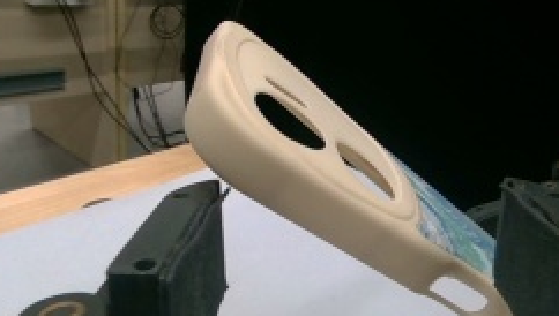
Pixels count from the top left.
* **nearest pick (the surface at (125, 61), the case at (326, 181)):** case at (326, 181)
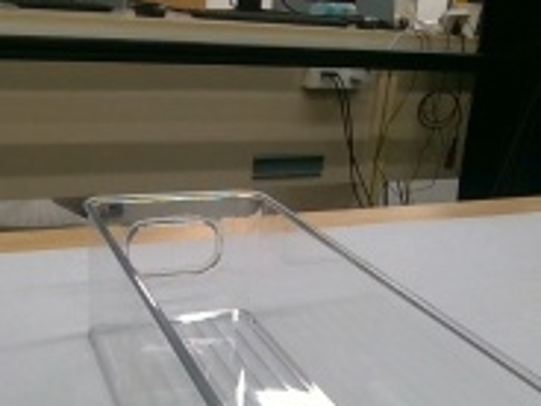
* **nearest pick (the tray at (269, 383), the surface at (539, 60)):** tray at (269, 383)
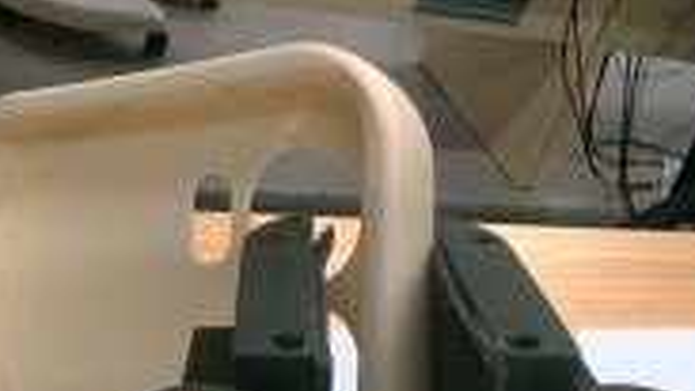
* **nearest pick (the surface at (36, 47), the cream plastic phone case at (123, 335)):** cream plastic phone case at (123, 335)
